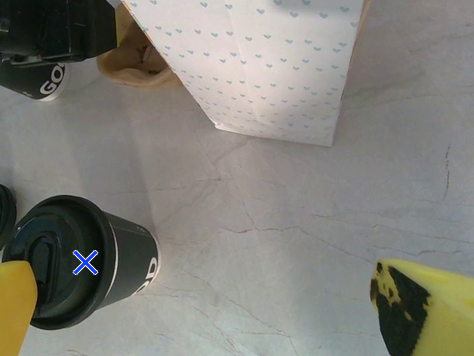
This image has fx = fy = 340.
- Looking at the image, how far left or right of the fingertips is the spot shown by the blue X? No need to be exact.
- left: 7 cm
